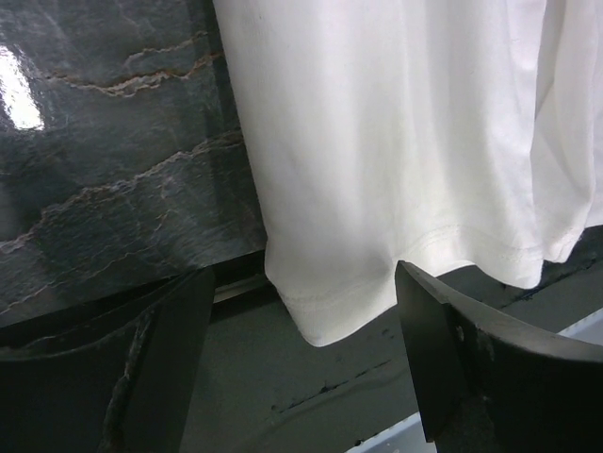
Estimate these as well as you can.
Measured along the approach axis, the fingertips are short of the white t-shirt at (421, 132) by 4.0 centimetres.
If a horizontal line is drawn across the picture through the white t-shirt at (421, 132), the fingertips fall below it.
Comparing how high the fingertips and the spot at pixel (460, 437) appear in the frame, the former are higher.
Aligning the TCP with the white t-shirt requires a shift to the right.
